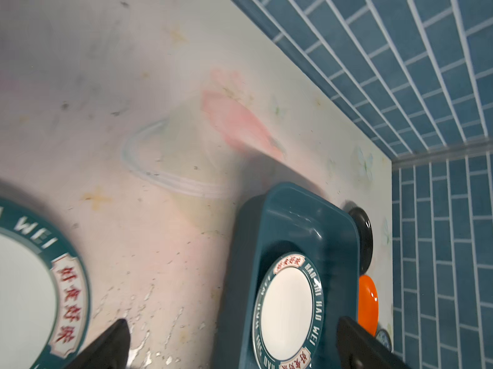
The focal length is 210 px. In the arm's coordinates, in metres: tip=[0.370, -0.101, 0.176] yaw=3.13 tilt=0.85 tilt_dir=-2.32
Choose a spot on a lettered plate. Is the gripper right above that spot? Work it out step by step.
Lettered plate: pixel (15, 287)
Spot straight below the gripper: (134, 274)
Gap right in the picture ≈ -0.089 m
Gap up in the picture ≈ 0.001 m
Picture right, in the arm's axes = (cos(yaw), sin(yaw)) = (cos(3.13), sin(3.13)) = (-1.000, 0.012)
Picture up, in the arm's axes = (-sin(yaw), cos(yaw)) = (-0.012, -1.000)
Move = gap right · picture right + gap up · picture up = -0.089 · (-1.000, 0.012) + 0.001 · (-0.012, -1.000) = (0.089, -0.002) m
New position = tip + move = (0.370, -0.101) + (0.089, -0.002) = (0.459, -0.103) m
Distance to move = √(0.089² + (-0.002)²) = 0.089 m
Lined up (within 0.02 m)? 0.089 ≥ 0.02, so no
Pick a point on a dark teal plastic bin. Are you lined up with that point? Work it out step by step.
Dark teal plastic bin: pixel (287, 221)
Spot straight below the gripper: (134, 274)
Gap right in the picture ≈ 0.243 m
Gap up in the picture ≈ 0.058 m
Picture right, in the arm's axes = (cos(yaw), sin(yaw)) = (cos(3.13), sin(3.13)) = (-1.000, 0.012)
Picture up, in the arm's axes = (-sin(yaw), cos(yaw)) = (-0.012, -1.000)
Move = gap right · picture right + gap up · picture up = 0.243 · (-1.000, 0.012) + 0.058 · (-0.012, -1.000) = (-0.244, -0.055) m
New position = tip + move = (0.370, -0.101) + (-0.244, -0.055) = (0.126, -0.156) m
Distance to move = √((-0.244)² + (-0.055)²) = 0.250 m
Lined up (within 0.02 m)? 0.250 ≥ 0.02, so no
